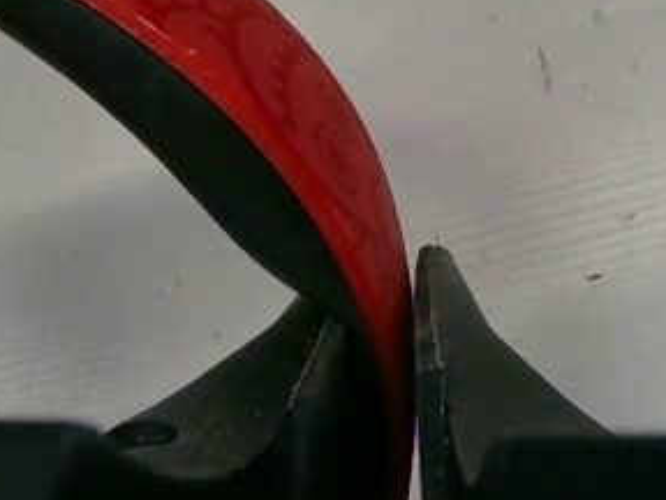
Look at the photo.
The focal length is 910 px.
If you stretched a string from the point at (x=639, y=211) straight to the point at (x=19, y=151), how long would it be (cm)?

22.2 centimetres.

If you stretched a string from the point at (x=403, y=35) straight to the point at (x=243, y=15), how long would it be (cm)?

20.3 centimetres.

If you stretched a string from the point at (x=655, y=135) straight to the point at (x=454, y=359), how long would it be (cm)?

19.9 centimetres.

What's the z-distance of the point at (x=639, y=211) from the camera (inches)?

10.9 inches.

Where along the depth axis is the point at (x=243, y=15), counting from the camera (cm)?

10.8 centimetres.

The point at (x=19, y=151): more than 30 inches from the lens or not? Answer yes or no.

No.

